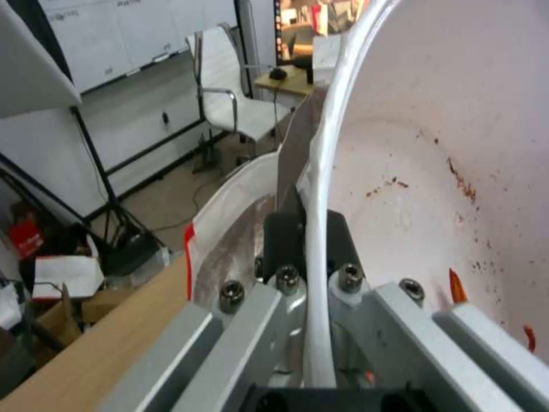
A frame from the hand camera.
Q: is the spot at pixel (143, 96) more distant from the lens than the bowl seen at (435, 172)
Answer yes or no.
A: yes
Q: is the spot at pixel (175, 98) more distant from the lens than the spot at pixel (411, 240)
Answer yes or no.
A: yes
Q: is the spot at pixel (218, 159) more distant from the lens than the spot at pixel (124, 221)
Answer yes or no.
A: yes
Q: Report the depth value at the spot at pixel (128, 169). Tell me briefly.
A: Somewhere near 2.64 metres.
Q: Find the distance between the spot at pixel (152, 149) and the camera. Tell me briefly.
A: That's 2.55 metres.
